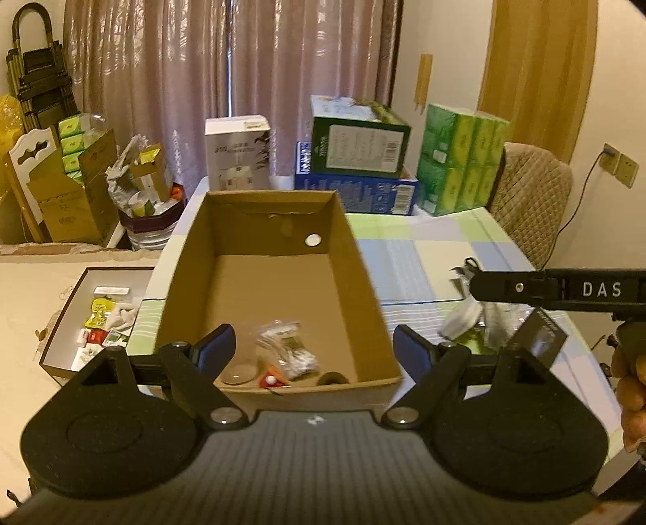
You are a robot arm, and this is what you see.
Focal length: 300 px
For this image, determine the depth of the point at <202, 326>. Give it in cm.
40.1 cm
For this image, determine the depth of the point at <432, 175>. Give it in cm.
66.7 cm
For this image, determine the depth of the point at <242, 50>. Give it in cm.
121.5 cm
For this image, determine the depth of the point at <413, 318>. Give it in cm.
45.1 cm
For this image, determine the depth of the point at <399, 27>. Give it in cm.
116.0 cm
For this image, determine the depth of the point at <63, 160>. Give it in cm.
97.2 cm
